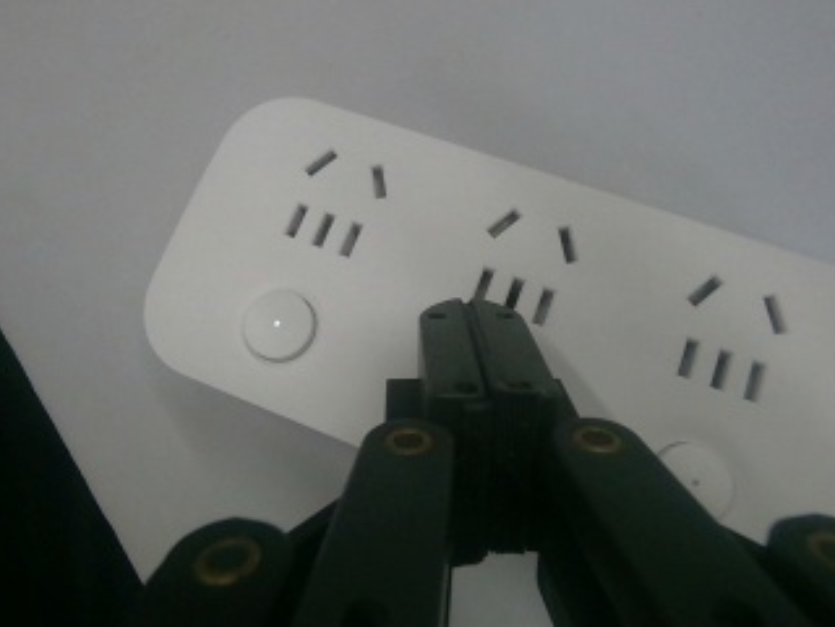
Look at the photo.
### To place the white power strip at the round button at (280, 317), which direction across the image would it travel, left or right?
left

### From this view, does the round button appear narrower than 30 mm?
yes

